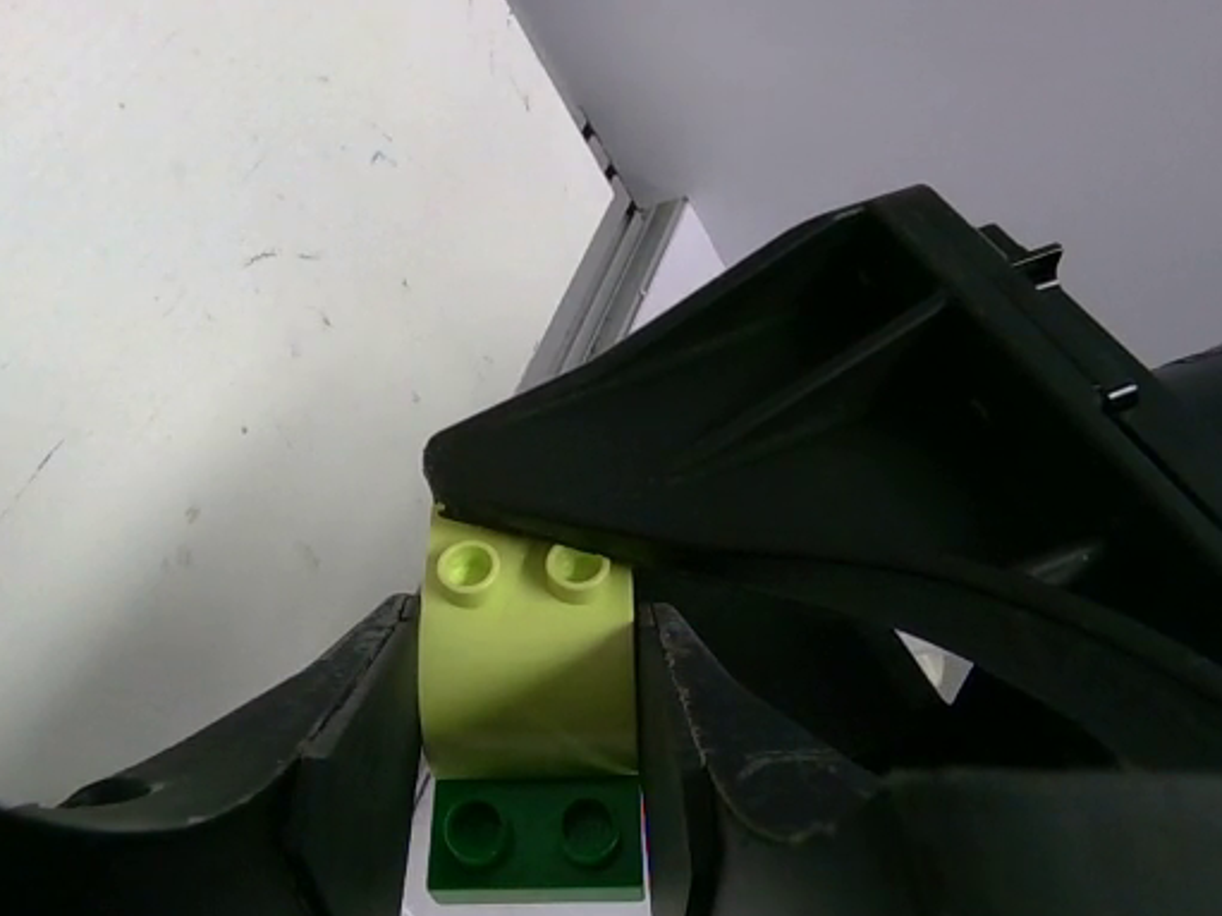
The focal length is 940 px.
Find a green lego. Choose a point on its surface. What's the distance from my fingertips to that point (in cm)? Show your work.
Where the fingertips would meet: at (531, 622), depth ~ 14.9 cm
Green lego: at (512, 840), depth ~ 13.7 cm
Ahead = object depth - fingertip depth = 13.7 - 14.9 = -1.2 cm
Right of the fingertips ~ -0.2 cm
Down from the fingertips ~ 3.1 cm
Total distance = sqrt(ahead**2 + right**2 + down**2) = sqrt((-1.2)**2 + (-0.2)**2 + 3.1**2) = 3.3 cm
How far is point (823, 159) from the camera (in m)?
0.573
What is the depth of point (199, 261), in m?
0.335
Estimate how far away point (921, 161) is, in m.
0.551
